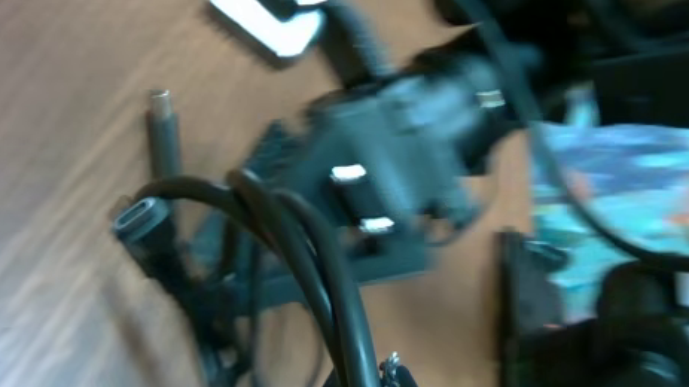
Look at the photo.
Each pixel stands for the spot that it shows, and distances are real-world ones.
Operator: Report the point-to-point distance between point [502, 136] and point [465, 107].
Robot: My estimate is 3.0 cm.
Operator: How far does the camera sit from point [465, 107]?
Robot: Maybe 20.8 cm.
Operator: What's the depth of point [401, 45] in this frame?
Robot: 60.6 cm or so.
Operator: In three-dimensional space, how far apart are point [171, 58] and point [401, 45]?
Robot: Best guess: 29.6 cm.
